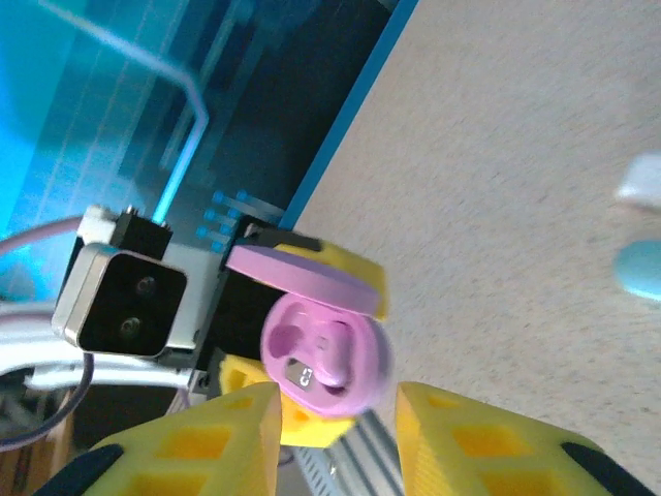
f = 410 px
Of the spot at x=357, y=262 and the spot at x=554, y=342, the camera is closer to the spot at x=357, y=262.
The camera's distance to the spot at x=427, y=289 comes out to 18.4 in.
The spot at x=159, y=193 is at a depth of 27.5 in.
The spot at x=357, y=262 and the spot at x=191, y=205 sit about 24.7 in from each other.
